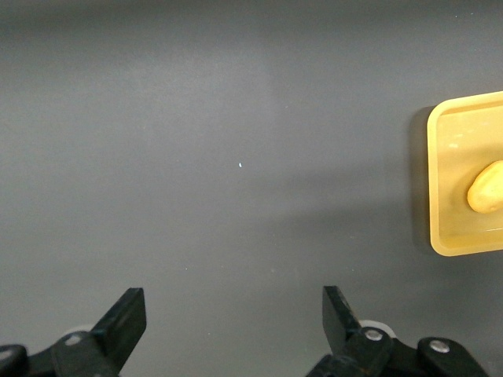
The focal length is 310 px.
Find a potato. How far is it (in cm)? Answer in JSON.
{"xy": [487, 188], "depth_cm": 47.7}
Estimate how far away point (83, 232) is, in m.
0.552
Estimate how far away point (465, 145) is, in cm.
50.2
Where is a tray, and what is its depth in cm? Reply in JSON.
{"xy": [440, 188], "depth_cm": 51.8}
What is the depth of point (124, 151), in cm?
51.8
